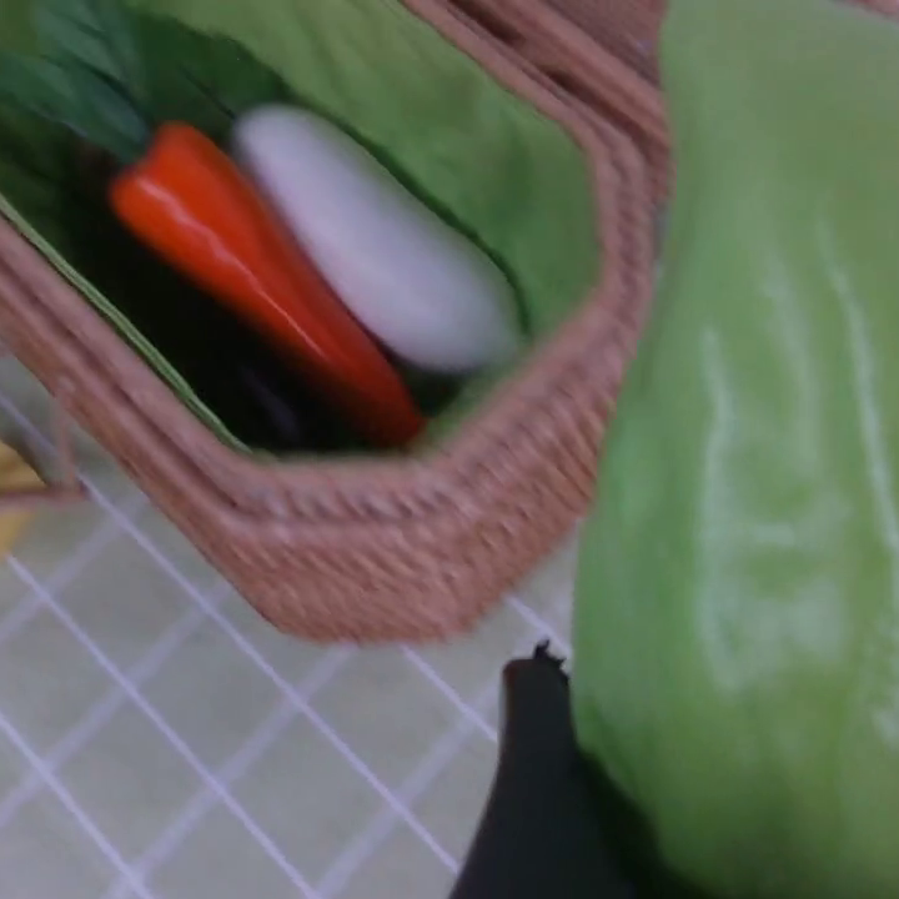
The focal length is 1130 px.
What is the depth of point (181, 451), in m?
0.30
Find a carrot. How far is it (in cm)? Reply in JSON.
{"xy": [184, 197], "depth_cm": 36.4}
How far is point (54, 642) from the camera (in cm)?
42.3
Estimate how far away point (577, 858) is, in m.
0.08
